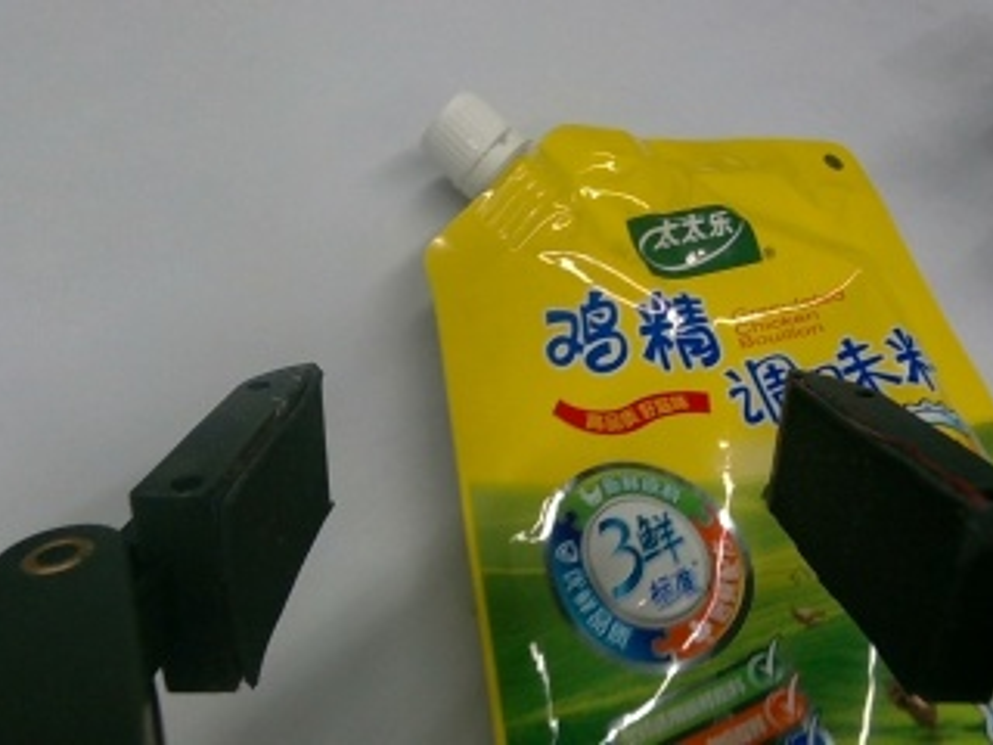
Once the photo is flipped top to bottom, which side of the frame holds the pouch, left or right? right
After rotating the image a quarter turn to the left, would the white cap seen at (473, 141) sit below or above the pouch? below
